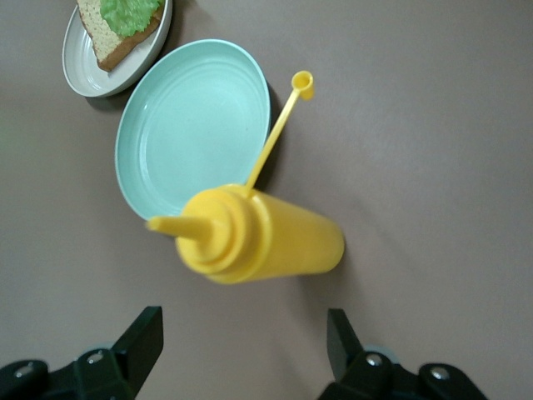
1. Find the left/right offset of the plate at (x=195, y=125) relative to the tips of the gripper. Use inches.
left: 2.6 in
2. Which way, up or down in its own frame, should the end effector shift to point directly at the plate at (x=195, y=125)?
up
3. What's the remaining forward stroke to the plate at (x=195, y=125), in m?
0.200 m
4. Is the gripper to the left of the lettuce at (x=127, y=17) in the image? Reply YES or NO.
NO
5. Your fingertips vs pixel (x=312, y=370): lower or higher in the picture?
higher
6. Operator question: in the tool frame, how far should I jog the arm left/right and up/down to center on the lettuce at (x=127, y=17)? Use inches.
left: 6.4 in; up: 10.2 in
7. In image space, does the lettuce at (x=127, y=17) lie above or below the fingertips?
above
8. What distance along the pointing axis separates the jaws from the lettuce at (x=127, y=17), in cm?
26.4 cm
